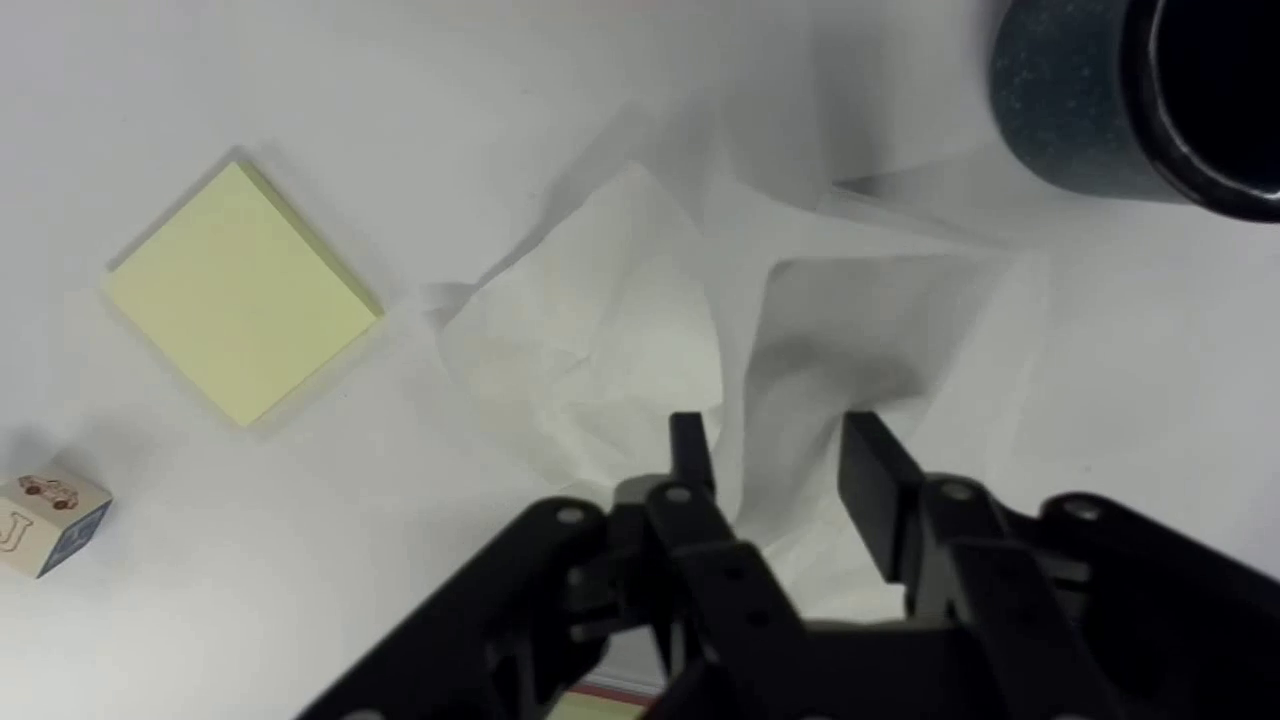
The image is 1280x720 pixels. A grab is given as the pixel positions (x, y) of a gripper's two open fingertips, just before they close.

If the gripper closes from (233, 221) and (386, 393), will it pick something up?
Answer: No

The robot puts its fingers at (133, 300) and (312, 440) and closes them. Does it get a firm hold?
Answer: No

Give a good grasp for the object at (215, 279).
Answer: [[165, 211], [338, 371]]

